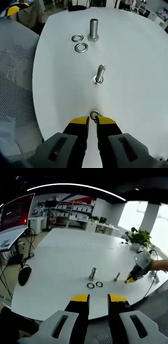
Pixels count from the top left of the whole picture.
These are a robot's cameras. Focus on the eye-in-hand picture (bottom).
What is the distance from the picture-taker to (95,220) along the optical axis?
3209mm

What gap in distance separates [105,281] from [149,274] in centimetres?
45.1

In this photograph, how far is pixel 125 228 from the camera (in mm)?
3193

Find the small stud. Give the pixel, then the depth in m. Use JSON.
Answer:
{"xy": [117, 276], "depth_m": 0.363}

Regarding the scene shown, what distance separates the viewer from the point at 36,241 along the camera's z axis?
2351mm

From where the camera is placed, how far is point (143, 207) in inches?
71.85

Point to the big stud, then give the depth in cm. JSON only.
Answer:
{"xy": [92, 273], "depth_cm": 33.8}

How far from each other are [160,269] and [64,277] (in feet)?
1.53

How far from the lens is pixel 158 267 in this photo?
0.688ft

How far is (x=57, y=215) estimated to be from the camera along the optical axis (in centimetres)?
456.6

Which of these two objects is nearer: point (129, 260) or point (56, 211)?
point (129, 260)

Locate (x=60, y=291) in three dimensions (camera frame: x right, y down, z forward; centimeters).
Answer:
(-10.4, 12.9, 27.8)

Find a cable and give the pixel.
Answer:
(153, 280)

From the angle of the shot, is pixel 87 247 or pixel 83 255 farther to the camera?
pixel 87 247

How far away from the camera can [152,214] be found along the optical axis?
4.710ft

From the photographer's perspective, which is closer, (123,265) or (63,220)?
(123,265)

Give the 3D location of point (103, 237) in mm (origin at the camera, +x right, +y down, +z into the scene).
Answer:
(277, -340, 1047)

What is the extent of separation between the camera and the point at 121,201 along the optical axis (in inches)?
130.59

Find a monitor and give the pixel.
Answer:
[13,213]

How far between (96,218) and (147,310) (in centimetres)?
371.7

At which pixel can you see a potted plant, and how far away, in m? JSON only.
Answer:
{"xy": [140, 238], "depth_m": 0.753}

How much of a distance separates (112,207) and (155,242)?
4429 millimetres
